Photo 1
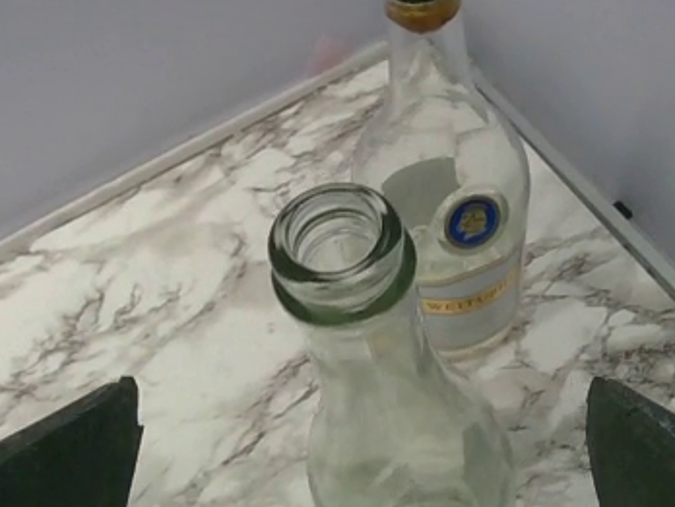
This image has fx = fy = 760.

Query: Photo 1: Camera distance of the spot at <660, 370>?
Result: Roughly 433 millimetres.
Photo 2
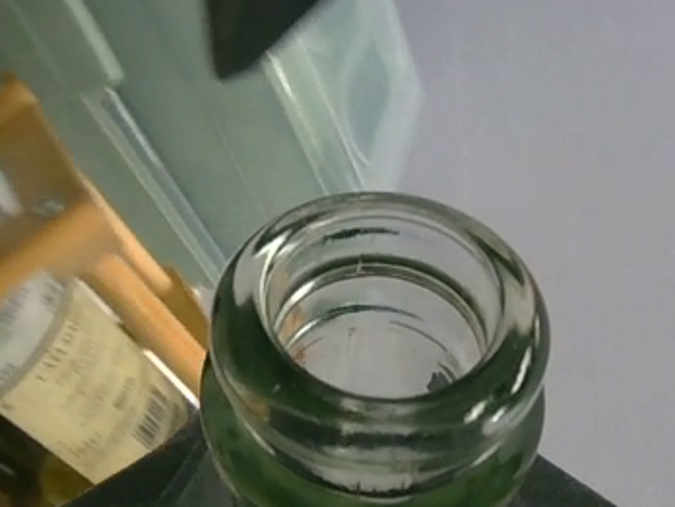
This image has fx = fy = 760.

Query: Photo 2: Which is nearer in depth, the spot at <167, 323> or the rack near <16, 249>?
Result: Going with the rack near <16, 249>.
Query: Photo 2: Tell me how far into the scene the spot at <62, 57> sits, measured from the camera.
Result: It's 378 millimetres away.
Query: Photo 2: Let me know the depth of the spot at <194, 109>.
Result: 405 millimetres from the camera.
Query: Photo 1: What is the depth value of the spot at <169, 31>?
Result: Approximately 545 millimetres.
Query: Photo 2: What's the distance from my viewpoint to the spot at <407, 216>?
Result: About 117 millimetres.
